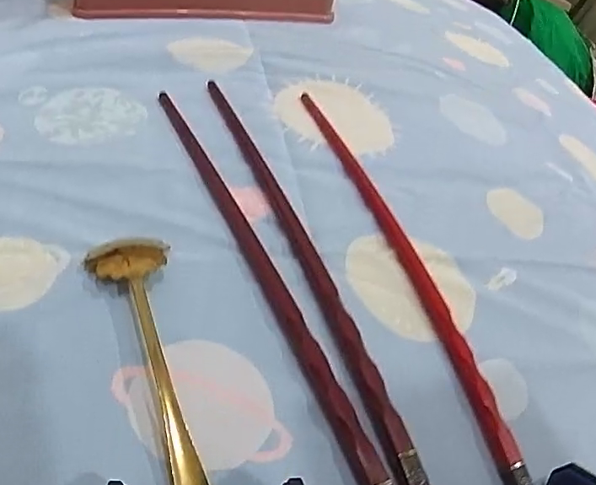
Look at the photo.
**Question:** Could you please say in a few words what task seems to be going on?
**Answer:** Sorting or picking up utensils

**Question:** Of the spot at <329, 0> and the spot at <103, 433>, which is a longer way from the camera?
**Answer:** the spot at <329, 0>

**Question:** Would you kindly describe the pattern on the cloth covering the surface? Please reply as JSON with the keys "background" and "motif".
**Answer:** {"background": "light blue", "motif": "planets"}

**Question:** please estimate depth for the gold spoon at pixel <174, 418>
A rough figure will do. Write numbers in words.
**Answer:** thirteen centimetres

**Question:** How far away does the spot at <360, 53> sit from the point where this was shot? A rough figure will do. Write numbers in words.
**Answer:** thirty-three centimetres

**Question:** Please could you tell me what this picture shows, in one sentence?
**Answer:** A gold-coloured utensil and three reddish chopsticks lie on a light blue cloth printed with planets, with part of a reddish-pink object at the top edge.

